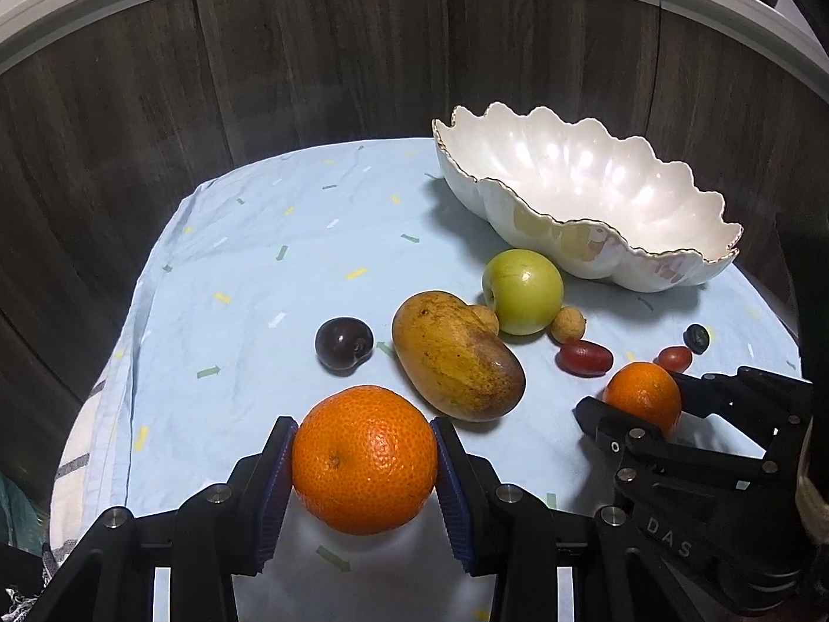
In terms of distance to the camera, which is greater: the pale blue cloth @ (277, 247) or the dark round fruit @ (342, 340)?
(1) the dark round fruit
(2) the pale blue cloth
2

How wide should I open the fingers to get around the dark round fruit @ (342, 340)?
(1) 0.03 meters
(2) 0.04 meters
1

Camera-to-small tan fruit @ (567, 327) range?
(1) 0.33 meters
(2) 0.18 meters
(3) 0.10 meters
2

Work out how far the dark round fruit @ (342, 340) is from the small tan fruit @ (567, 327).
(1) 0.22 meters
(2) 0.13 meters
2

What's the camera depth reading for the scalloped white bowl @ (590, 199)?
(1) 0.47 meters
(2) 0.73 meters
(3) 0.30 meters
3

